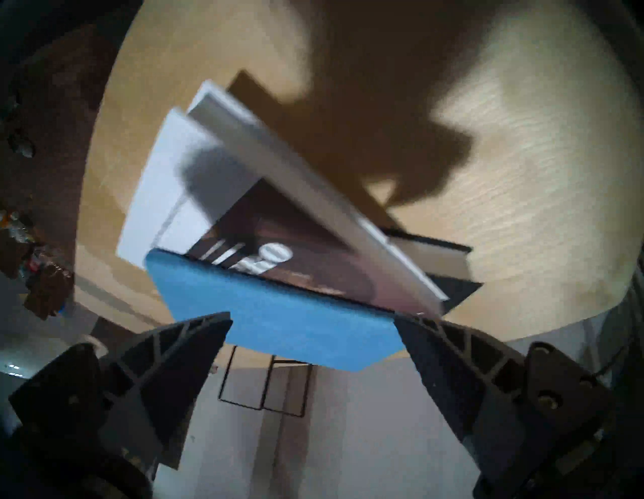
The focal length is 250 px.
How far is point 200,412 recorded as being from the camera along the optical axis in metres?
2.80

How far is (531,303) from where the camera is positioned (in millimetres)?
281

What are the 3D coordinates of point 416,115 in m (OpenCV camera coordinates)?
(0.061, -0.081, 0.141)

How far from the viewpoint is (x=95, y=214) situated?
0.878 feet

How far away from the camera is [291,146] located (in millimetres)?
170

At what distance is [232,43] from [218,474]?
2.73 meters

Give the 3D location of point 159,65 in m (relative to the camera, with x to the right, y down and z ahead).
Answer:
(-0.101, -0.118, 0.132)

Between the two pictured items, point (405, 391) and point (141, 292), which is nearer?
point (141, 292)

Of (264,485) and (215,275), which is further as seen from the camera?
(264,485)

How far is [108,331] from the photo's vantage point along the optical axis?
9.673 ft

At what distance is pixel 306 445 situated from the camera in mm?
1590

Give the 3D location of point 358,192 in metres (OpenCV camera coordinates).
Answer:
(0.034, -0.044, 0.193)

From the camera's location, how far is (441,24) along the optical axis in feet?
0.33

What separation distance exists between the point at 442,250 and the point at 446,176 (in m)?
0.07

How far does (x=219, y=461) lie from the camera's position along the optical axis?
71.34 inches

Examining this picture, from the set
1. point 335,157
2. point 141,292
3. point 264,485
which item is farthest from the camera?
point 264,485

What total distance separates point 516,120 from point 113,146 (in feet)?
1.01

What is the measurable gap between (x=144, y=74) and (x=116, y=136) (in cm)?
7.0

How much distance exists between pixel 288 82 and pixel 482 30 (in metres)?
0.11

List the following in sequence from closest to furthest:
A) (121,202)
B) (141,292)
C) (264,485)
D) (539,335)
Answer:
(121,202) < (141,292) < (539,335) < (264,485)

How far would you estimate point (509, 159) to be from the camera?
149 millimetres

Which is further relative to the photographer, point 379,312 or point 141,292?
point 141,292

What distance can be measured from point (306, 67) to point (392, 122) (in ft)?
0.20
